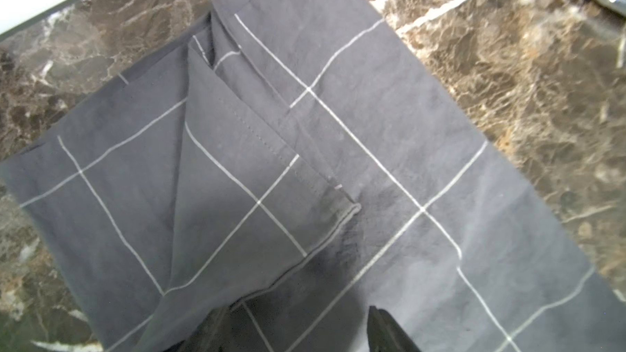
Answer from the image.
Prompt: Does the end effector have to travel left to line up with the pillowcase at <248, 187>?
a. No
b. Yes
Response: b. Yes

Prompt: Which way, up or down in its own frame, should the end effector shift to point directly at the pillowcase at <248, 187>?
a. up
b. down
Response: a. up

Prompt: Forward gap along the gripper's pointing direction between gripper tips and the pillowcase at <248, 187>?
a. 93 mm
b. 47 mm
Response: b. 47 mm

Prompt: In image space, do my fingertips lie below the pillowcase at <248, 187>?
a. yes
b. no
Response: a. yes

